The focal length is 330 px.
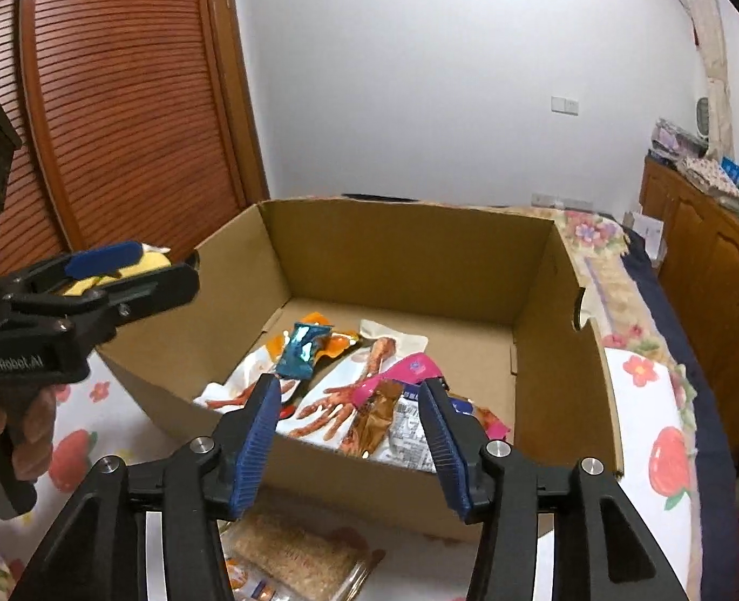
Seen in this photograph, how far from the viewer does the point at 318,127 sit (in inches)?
75.93

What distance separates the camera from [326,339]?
1.014 ft

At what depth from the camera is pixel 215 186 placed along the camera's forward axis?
1056mm

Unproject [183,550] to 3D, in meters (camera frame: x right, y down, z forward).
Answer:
(-0.034, 0.048, 0.042)

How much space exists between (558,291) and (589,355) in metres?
0.083

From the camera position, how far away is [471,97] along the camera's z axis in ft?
5.154

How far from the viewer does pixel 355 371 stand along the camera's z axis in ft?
0.939

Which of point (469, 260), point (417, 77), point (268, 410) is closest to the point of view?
point (268, 410)

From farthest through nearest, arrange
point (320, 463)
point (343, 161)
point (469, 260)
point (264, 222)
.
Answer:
point (343, 161)
point (264, 222)
point (469, 260)
point (320, 463)

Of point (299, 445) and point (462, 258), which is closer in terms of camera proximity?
point (299, 445)

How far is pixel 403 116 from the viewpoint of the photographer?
5.757 feet

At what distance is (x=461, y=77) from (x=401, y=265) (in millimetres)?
1767

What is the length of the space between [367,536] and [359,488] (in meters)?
0.085

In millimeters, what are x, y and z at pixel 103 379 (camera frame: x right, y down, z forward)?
(-319, 97, 299)

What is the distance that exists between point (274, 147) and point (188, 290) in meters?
2.302

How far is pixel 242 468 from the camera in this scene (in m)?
0.071

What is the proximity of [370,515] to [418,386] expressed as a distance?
0.102 m

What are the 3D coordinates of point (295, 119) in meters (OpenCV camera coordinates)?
(-0.479, -1.196, 1.929)

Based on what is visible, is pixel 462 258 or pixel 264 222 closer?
pixel 462 258

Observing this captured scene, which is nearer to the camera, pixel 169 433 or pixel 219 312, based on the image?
pixel 169 433

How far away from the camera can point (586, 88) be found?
4.261 ft

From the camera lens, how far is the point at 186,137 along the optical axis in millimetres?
872

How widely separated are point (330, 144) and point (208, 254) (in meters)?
1.972
